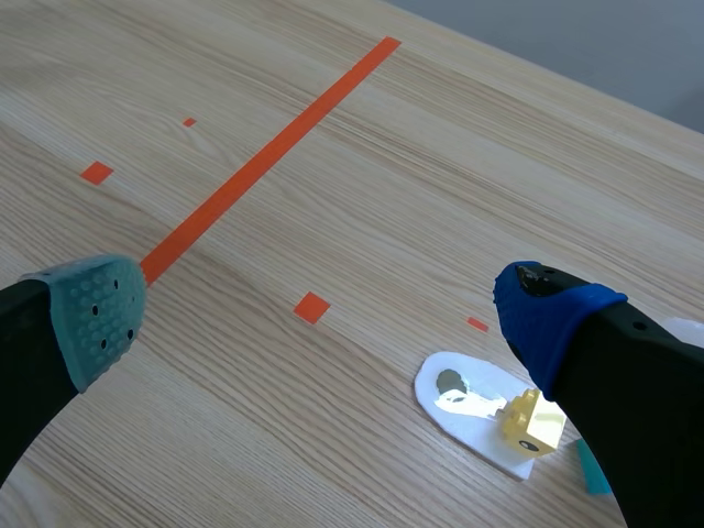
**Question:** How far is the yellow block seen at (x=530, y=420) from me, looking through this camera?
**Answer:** 24.5 cm.

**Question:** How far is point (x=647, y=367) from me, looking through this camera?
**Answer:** 7.2 cm.

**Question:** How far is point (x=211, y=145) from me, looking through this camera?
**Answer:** 38.0 cm.

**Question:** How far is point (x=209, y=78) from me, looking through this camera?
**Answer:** 42.6 cm.

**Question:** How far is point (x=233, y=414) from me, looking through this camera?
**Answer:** 26.8 cm.

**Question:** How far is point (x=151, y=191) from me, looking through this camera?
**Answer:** 34.9 cm.

